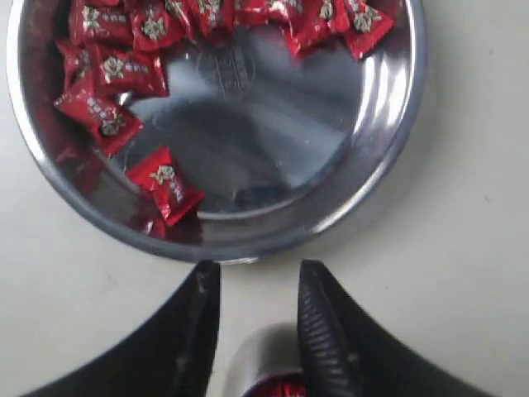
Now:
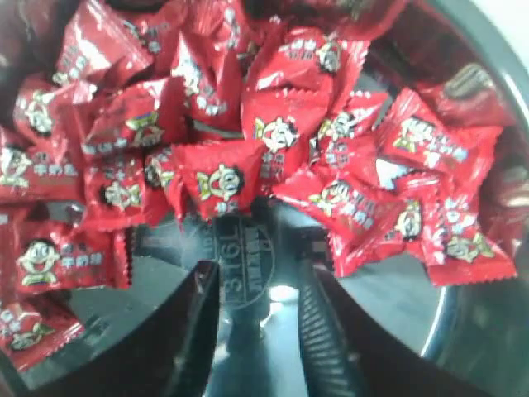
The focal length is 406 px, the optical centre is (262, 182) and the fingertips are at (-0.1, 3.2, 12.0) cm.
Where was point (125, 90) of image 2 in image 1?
out of view
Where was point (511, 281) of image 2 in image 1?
[393, 30]
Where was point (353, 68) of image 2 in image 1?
out of view
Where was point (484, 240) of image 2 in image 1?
[371, 8]
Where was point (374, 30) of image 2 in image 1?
out of view
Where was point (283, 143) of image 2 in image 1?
out of view
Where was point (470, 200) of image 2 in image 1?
out of view
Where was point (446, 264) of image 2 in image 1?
[357, 36]
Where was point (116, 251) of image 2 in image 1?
[156, 68]
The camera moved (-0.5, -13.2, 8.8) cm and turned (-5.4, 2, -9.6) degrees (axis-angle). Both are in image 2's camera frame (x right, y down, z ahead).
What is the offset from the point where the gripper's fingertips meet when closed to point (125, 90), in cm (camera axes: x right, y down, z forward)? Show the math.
In image 1: out of view, so can't triangulate
Depth: about 13.4 cm
Right of the camera = (x - centre x) * depth / focal length = (125 - 262) * 13.4 / 406 = -4.5 cm
Down from the camera = (y - centre y) * depth / focal length = (90 - 182) * 13.4 / 406 = -3.0 cm
Offset = (right, down, depth) - fingertips = (-4.5, -3.0, 13.4) - (-0.1, 3.2, 12.0) = (-4.4, -6.2, 1.4) cm
Between the fingers? no
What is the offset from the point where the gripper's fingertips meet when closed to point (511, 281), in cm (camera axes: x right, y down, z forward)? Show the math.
In image 1: (393, 30)
Lens distortion: small
With the camera's turn undone = (393, 30) rotated by (5.4, -2, 9.6) degrees = (409, 11)
Disparity in y = 11 - 281 = -270 px
Pixels from centre = 11 - 182 = -171 px
Depth = (focal length * move down - pixels from centre * move ahead) / disparity = (406 * (-13.2) - (-171) * 8.8) / (-270) = (-5359.2 - (-1504.8)) / (-270) = -3854.4 / (-270) = 14.3 cm
Right of the camera: about 8.6 cm
Down from the camera: about 3.5 cm
Offset = (right, down, depth) - fingertips = (8.6, 3.5, 14.3) - (-0.1, 3.2, 12.0) = (8.7, 0.3, 2.3) cm
Between the fingers? no
